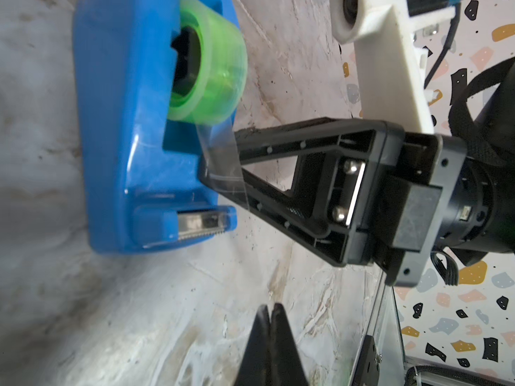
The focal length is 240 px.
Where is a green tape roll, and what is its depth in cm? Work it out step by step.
Position in the image: (205, 102)
Opposite edges: (186, 59), (247, 65)
Apparent size = √((247 - 186)² + (65 - 59)²) = 61 px
True size ≈ 2.2 cm
Depth = focal length · true size / apparent size = 240 · 2.2 / 61 = 8.7 cm
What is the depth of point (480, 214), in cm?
13.1
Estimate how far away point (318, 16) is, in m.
0.353
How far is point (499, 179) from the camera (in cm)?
13.1
